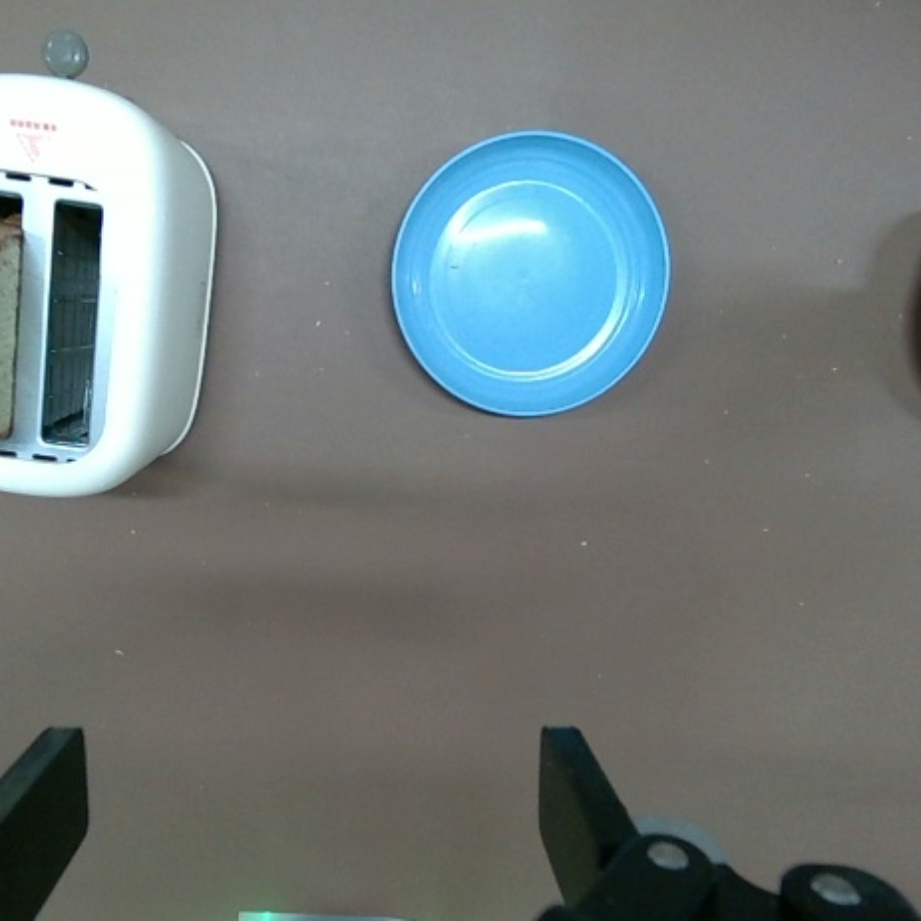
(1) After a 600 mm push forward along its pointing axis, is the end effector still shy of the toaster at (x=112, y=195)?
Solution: no
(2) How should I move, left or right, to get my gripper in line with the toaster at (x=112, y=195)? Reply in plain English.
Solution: To line up with the toaster at (x=112, y=195), the gripper must shift left.
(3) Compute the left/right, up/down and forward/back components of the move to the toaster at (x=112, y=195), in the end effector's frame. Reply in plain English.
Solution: In gripper coordinates, the offset from the fingertips to the toaster at (x=112, y=195) is 120 mm left, 173 mm up and 247 mm forward.
